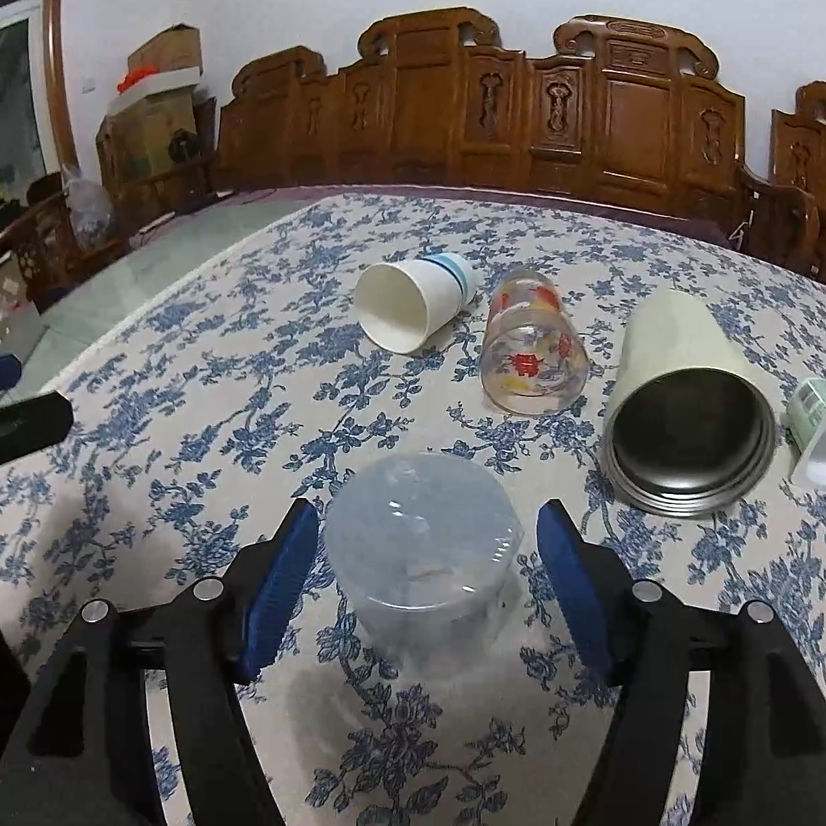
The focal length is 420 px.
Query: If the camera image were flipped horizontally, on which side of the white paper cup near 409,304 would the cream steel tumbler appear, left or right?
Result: Left
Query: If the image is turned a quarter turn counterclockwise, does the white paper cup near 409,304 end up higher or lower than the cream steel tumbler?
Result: Lower
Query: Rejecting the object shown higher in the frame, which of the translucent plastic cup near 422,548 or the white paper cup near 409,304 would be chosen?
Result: The translucent plastic cup
